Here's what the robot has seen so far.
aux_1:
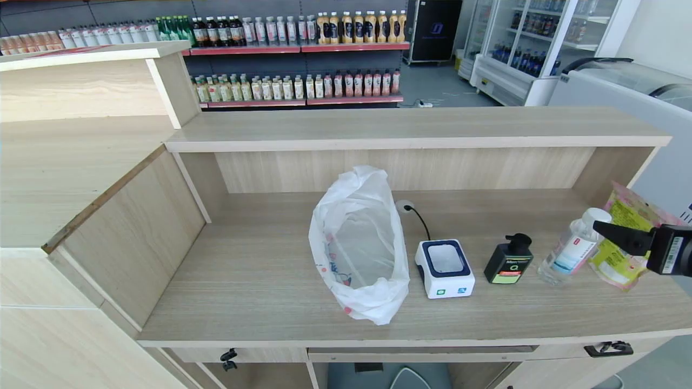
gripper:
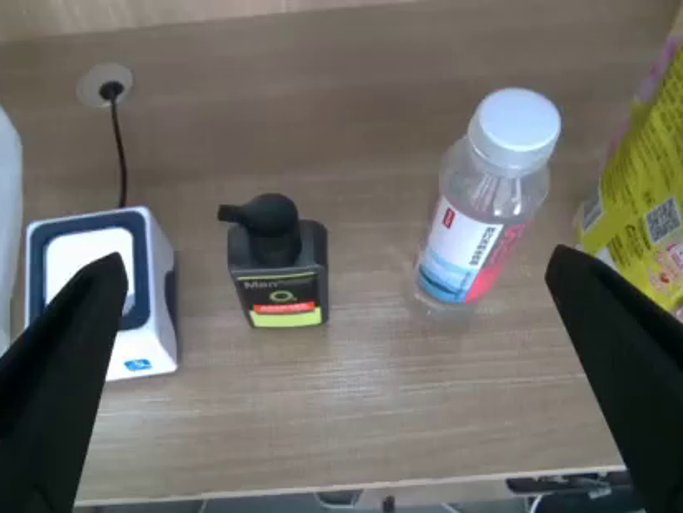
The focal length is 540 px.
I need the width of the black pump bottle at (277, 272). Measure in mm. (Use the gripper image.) 63
